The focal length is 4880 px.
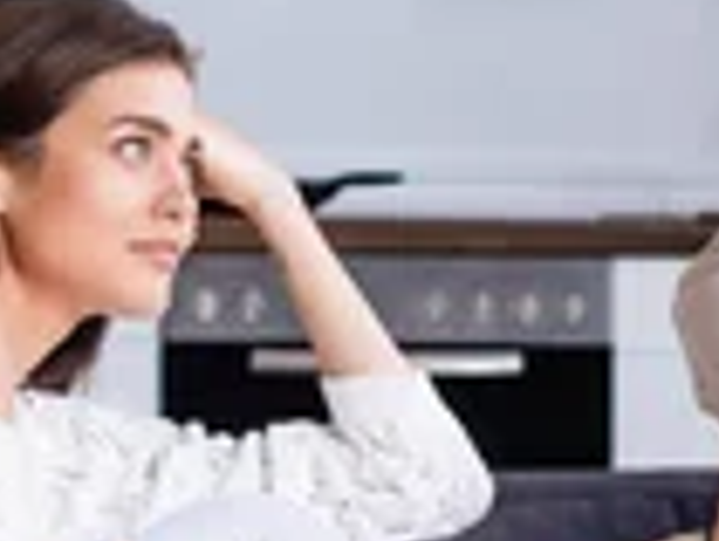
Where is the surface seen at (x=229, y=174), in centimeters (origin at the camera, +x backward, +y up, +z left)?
(-319, 6, 8)

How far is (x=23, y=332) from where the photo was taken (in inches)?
122

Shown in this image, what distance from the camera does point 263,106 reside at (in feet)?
21.2

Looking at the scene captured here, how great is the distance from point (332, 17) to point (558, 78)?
1.01ft

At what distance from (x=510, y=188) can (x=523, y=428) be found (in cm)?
66

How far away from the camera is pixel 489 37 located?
6.44 meters

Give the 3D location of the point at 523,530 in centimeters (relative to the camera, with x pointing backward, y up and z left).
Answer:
(-342, -18, -11)

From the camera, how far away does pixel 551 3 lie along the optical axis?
21.1 feet

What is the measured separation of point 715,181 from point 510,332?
2.27 feet

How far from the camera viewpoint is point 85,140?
3.04m

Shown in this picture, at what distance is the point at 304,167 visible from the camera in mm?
6435

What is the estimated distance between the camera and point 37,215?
9.99ft

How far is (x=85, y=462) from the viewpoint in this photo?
124 inches

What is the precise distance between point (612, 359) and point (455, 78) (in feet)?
2.41

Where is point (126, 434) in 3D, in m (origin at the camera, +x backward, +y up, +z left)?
(-3.19, -0.11, 0.15)

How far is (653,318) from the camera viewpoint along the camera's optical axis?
5.83 meters
